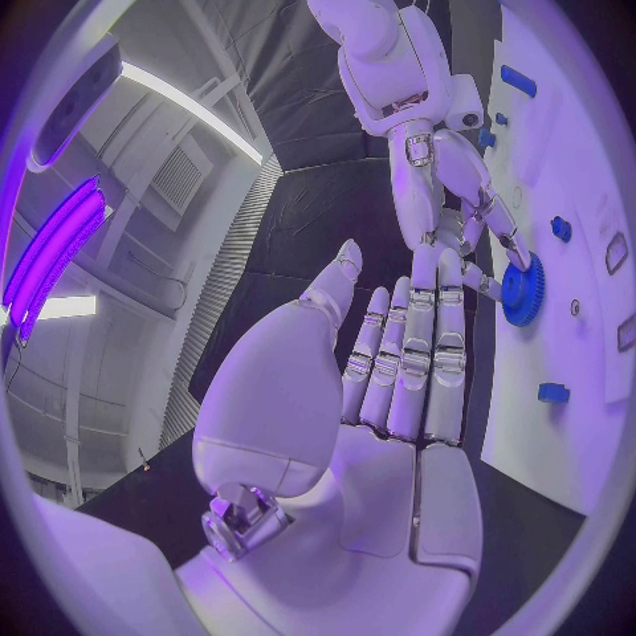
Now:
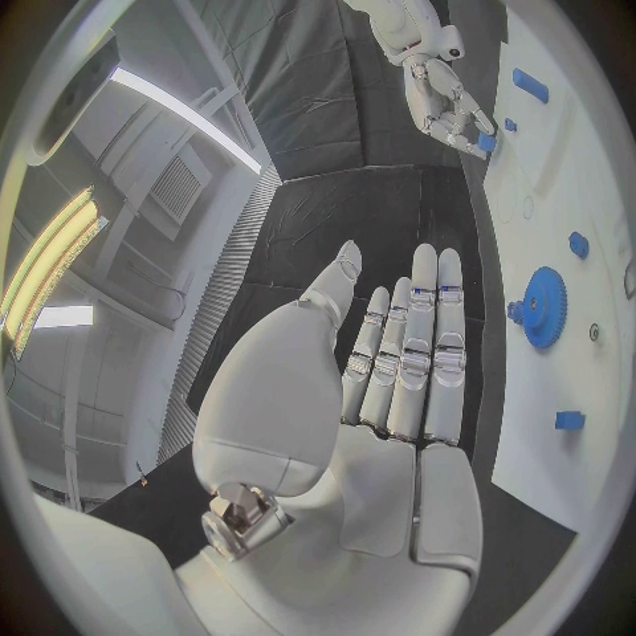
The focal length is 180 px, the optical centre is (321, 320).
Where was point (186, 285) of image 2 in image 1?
[187, 275]
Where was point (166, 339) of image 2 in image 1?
[167, 329]
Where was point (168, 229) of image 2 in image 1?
[170, 220]
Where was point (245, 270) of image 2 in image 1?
[246, 260]
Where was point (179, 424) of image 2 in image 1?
[181, 412]
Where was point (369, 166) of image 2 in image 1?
[369, 158]
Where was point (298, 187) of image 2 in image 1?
[299, 178]
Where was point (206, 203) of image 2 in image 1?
[207, 193]
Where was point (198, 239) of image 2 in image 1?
[199, 229]
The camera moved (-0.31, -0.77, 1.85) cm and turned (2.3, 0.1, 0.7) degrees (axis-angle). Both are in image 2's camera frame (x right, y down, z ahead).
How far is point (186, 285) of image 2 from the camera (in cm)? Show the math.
Match in image 1: (187, 275)
Lens distortion: too large to triangulate
Depth ≈ 138.9 cm
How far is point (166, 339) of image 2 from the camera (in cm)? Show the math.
Match in image 1: (167, 329)
Lens distortion: too large to triangulate
Depth ≈ 125.4 cm
